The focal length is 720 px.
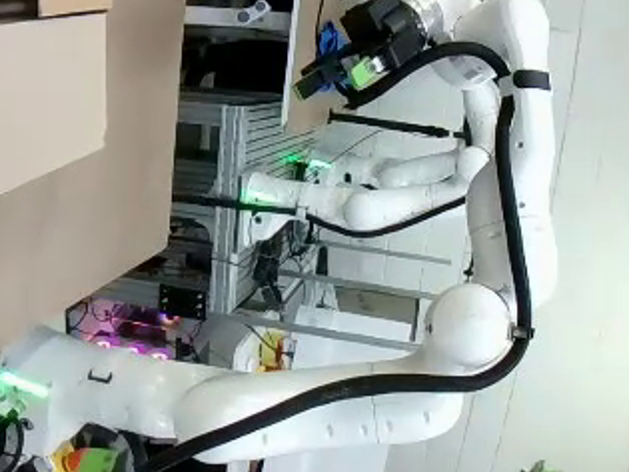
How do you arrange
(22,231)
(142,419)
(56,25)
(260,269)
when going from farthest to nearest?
1. (260,269)
2. (142,419)
3. (22,231)
4. (56,25)

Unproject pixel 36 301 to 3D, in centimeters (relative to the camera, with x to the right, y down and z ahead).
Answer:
(-31.9, 7.2, 78.8)

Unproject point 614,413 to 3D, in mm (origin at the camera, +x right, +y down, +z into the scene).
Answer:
(1501, 851, 3322)

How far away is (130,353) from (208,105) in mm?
1085

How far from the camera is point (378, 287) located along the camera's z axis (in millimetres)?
3041

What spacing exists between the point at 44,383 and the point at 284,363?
1.38 meters

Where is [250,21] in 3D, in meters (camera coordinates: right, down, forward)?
(-0.161, -0.560, 1.827)

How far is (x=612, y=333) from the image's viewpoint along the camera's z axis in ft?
10.68

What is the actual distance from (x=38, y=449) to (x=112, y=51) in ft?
1.86

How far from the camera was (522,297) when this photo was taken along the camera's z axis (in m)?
0.81

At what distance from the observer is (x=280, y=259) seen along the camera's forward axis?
231.0cm

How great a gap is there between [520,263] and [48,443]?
688 mm

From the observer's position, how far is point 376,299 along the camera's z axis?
2.99 metres

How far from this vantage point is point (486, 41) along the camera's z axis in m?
0.86

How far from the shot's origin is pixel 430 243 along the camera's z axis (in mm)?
3181

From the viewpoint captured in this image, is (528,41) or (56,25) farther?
(528,41)

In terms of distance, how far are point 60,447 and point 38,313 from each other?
321 millimetres

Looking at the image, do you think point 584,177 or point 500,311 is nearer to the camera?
point 500,311

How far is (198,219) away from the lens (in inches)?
78.49

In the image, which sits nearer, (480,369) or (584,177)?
(480,369)

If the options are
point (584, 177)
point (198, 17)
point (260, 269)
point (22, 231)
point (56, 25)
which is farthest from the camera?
point (584, 177)

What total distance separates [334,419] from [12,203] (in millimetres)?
462

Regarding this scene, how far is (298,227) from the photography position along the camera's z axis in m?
2.45
